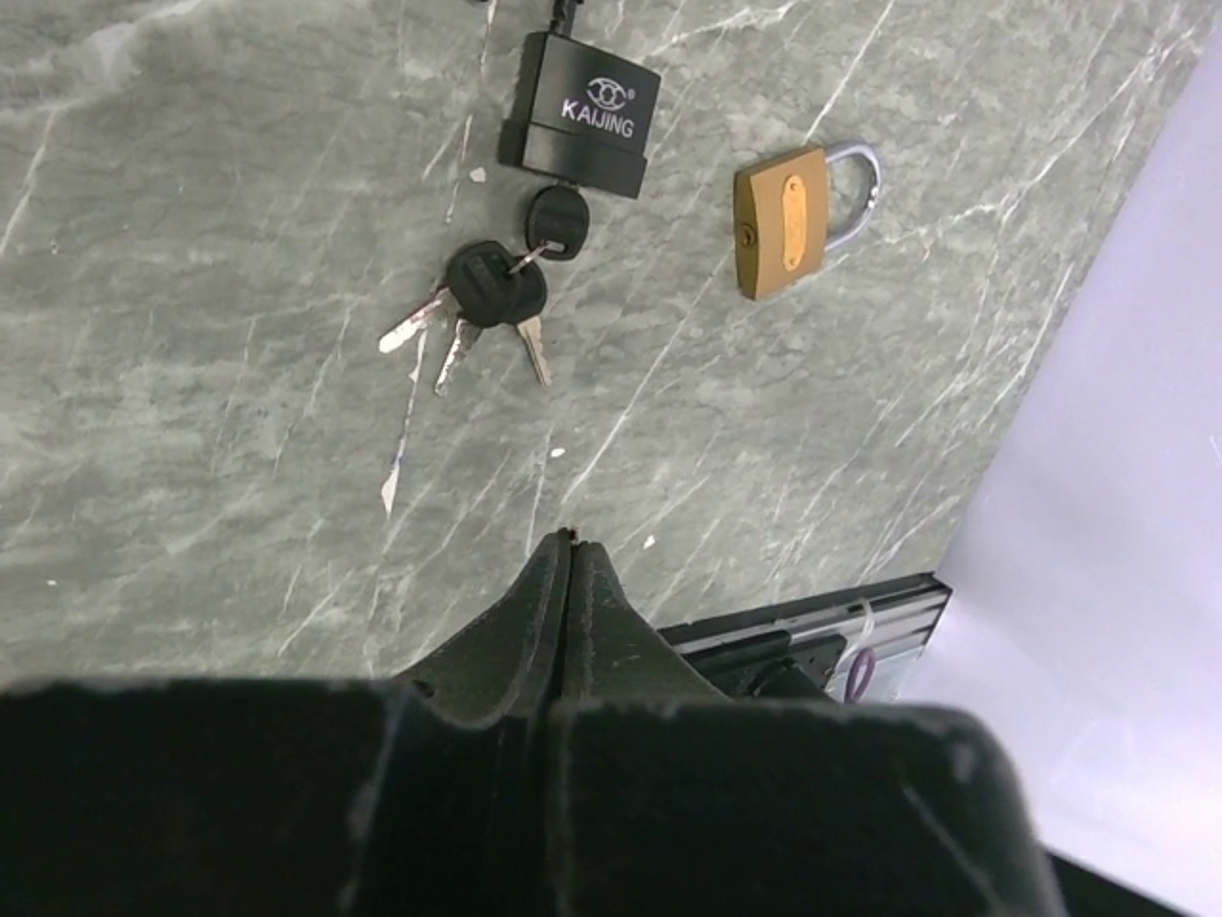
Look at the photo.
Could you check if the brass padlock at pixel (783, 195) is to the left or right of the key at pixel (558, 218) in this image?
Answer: right
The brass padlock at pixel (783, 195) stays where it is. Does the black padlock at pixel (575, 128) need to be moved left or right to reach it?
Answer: right
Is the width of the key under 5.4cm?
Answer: yep
